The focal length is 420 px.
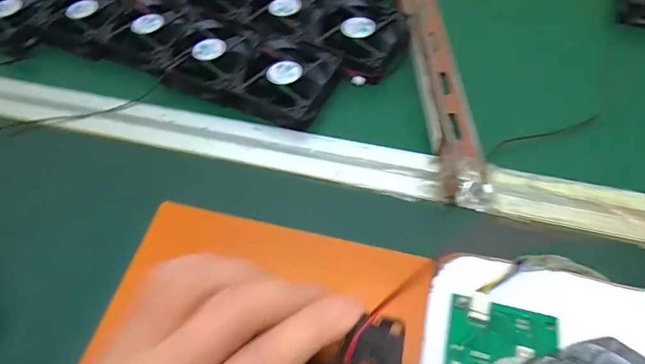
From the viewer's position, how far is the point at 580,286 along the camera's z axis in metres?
0.275

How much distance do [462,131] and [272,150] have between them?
16.4 centimetres

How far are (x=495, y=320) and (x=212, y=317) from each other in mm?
190

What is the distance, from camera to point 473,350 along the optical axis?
258mm

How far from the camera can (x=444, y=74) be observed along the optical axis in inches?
15.83

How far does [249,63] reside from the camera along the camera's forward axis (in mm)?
398

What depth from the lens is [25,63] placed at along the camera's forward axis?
0.444 m

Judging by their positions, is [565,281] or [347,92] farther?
[347,92]

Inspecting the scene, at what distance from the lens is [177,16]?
44.2 centimetres

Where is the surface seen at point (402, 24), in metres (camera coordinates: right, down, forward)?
(0.079, -0.155, 0.418)

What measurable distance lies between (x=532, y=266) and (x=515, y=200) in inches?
2.53

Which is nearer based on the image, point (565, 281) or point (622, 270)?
point (565, 281)

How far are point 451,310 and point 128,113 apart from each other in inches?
12.81

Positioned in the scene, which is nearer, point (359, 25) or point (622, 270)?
point (622, 270)

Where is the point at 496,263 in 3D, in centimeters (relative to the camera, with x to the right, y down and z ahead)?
(11.8, 5.5, 28.7)

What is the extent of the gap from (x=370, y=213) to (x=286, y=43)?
18.2 centimetres

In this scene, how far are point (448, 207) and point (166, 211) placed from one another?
0.213 m

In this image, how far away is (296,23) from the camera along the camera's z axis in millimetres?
422

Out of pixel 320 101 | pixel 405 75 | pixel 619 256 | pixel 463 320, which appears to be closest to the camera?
pixel 463 320

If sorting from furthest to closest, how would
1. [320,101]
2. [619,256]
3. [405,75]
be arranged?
[405,75], [320,101], [619,256]

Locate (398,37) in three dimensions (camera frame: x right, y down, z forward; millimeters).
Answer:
(75, -141, 415)

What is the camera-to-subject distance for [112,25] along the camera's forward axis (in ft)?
1.447

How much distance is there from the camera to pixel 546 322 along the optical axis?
265 millimetres
